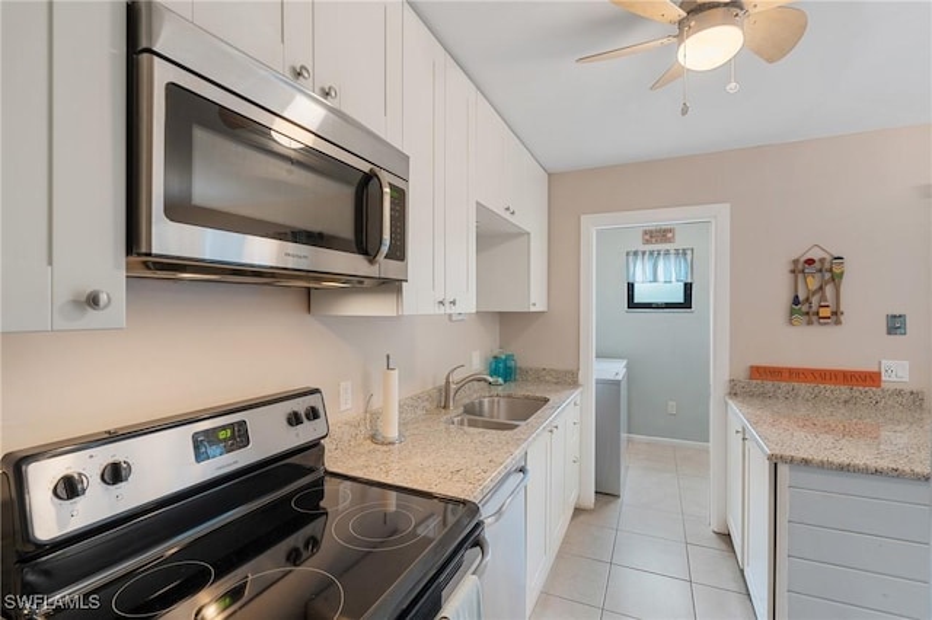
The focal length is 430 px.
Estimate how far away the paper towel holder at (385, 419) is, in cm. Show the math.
Edges: (384, 386), (386, 444)
Real span ~ 22.6 cm
Apparent span = sqrt((386 - 384)**2 + (444 - 386)**2) = 58 px
Distance from the camera = focal length * real span / apparent span = 430 * 22.6 / 58 = 167.6 cm
